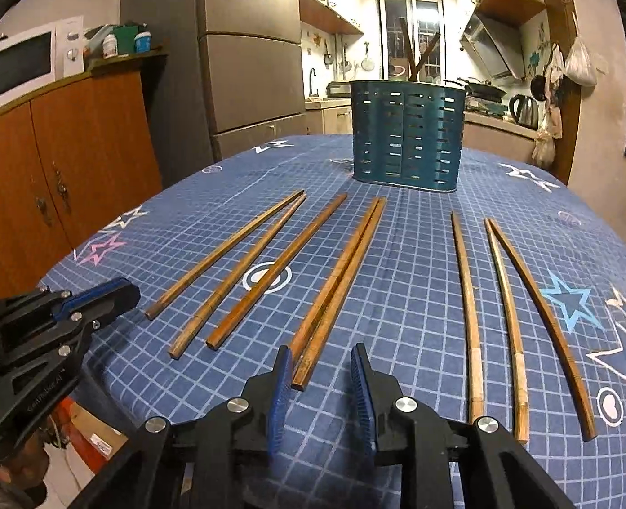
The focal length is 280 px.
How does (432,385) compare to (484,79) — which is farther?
(484,79)

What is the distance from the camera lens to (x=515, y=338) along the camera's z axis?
0.125 meters

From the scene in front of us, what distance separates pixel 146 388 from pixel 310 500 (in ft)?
0.347

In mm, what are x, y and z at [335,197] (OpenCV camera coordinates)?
(26, -69, 328)

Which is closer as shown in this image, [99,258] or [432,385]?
[432,385]

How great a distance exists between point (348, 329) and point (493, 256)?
0.150 metres

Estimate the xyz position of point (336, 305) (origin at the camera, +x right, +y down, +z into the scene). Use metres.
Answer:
(0.014, 0.031, 0.168)

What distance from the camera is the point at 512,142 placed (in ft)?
3.770

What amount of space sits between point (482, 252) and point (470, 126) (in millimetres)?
1429

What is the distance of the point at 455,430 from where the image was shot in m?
0.064

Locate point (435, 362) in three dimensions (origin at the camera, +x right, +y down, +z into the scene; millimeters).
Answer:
(64, 56, 127)

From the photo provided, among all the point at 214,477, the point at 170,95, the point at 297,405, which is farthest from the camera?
the point at 170,95

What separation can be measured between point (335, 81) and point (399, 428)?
3.300 metres

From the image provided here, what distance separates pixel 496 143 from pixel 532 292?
4.916 feet

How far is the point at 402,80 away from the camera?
2832mm

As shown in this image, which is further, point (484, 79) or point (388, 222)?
point (484, 79)

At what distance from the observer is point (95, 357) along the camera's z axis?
13.8 cm

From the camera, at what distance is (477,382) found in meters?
0.107

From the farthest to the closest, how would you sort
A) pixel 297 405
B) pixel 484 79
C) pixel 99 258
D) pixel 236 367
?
1. pixel 484 79
2. pixel 99 258
3. pixel 236 367
4. pixel 297 405

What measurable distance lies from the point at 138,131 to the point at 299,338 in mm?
968

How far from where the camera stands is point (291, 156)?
528 millimetres

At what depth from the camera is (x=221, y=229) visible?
0.279m

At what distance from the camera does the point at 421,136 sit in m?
0.306
